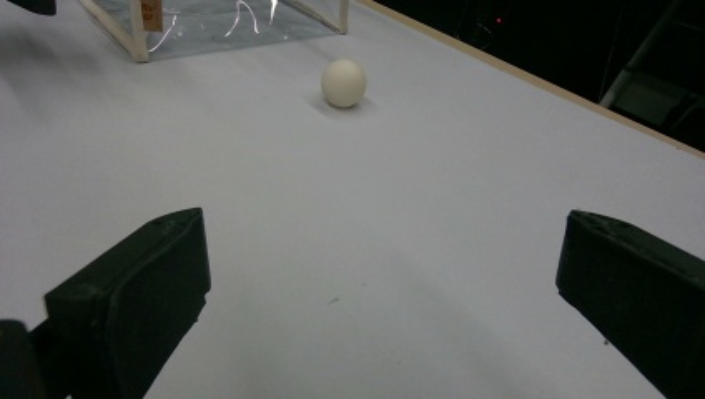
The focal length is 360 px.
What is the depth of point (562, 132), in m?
0.354
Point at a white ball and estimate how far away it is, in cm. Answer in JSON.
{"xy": [343, 80], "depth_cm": 30.2}
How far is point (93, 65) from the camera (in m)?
0.315
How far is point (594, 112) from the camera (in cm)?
41.2
